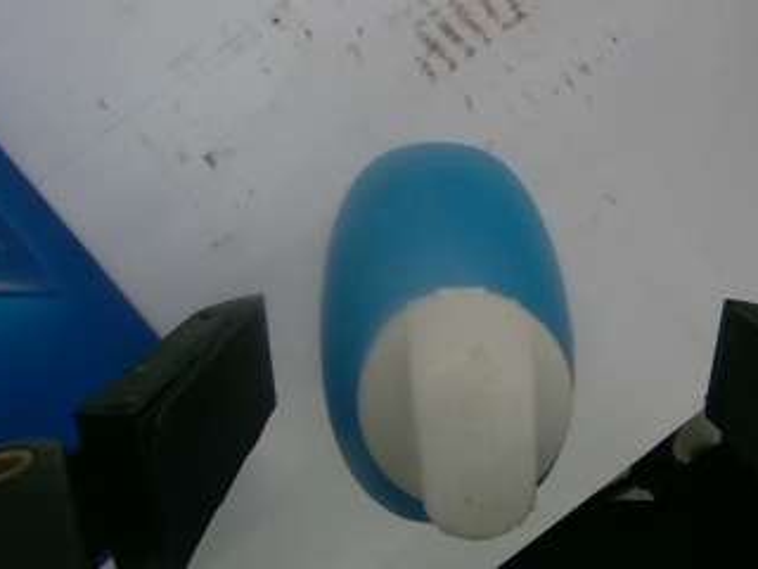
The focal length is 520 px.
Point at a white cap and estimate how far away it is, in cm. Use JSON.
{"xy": [465, 382], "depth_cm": 7.1}
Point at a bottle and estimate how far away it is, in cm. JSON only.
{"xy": [448, 328], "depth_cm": 7.6}
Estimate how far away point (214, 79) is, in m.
0.254
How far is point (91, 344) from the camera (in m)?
0.203
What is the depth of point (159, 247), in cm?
25.4
